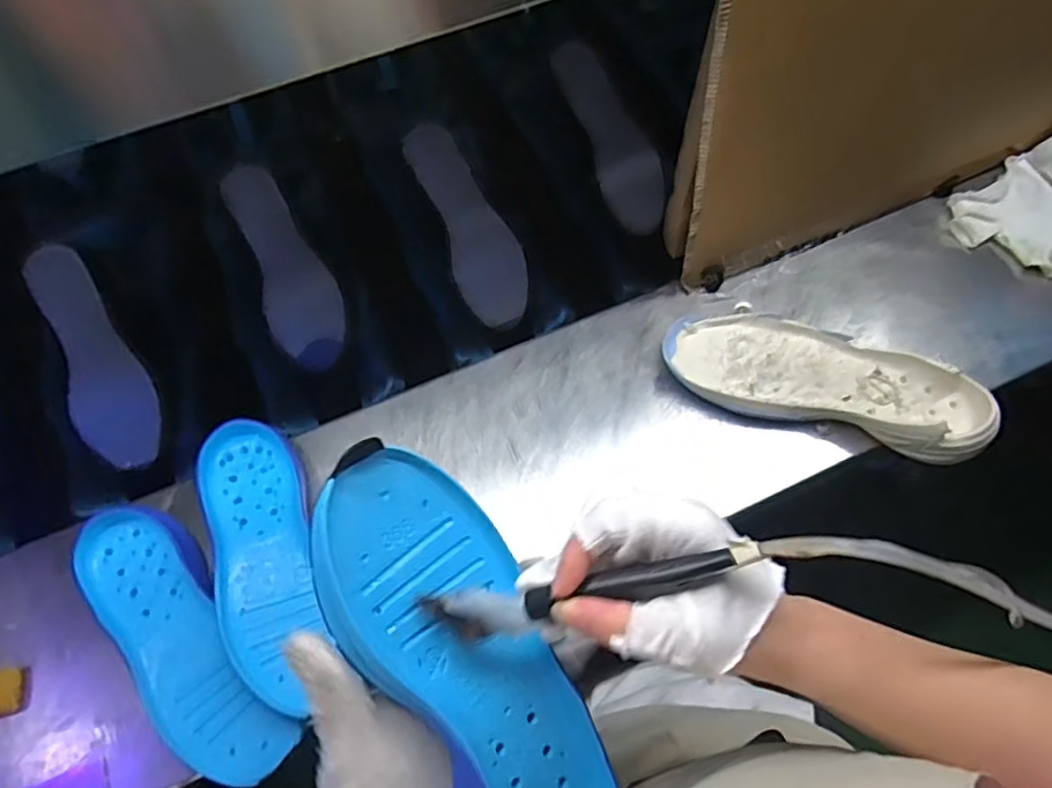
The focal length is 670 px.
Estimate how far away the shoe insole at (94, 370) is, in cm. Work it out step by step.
Edge pixels: (58, 243), (134, 469)
True span across the line of sight ~ 23.0 cm
Span in the image = sqrt((134 - 58)**2 + (469 - 243)**2) = 238 px
Distance = focal length * true span / span in the image = 670 * 23.0 / 238 = 64.7 cm
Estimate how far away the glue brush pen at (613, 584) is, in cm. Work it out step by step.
Edge pixels: (430, 616), (764, 557)
True span across the line of sight ~ 15.8 cm
Span in the image = sqrt((764 - 430)**2 + (616 - 557)**2) = 339 px
Distance = focal length * true span / span in the image = 670 * 15.8 / 339 = 31.2 cm
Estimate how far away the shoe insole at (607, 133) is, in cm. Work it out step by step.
Edge pixels: (576, 38), (654, 232)
True span across the line of sight ~ 23.7 cm
Span in the image = sqrt((654 - 576)**2 + (232 - 38)**2) = 209 px
Distance = focal length * true span / span in the image = 670 * 23.7 / 209 = 76.0 cm
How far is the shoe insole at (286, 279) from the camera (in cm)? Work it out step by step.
Edge pixels: (252, 165), (326, 369)
True span across the line of sight ~ 22.4 cm
Span in the image = sqrt((326 - 252)**2 + (369 - 165)**2) = 217 px
Distance = focal length * true span / span in the image = 670 * 22.4 / 217 = 69.2 cm
